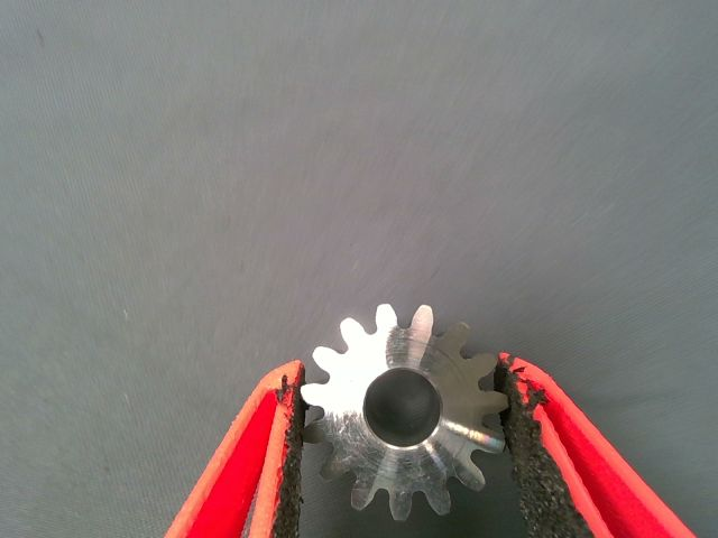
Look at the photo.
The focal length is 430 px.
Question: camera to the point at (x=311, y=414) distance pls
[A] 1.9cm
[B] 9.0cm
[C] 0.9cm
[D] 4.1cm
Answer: B

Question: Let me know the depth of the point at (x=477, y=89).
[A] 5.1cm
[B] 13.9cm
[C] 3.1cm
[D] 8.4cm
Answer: B

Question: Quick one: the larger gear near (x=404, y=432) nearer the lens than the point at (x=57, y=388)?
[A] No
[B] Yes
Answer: B

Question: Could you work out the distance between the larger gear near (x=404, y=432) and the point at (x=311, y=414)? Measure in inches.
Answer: 0.8in

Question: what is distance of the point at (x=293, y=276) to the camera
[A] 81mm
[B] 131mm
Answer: B

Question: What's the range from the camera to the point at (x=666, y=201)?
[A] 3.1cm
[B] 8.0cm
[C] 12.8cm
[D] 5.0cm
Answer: C

